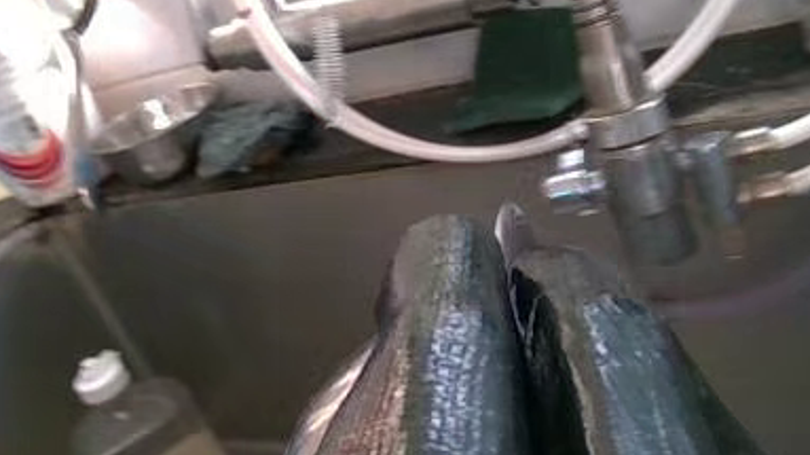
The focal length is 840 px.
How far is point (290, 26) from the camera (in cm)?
42.4
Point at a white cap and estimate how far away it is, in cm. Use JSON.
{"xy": [102, 379], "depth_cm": 49.0}
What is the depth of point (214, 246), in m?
0.523
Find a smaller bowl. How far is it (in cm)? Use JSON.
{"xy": [149, 138], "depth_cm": 51.0}
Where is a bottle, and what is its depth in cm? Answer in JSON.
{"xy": [149, 453], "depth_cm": 51.0}
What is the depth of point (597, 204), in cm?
26.7
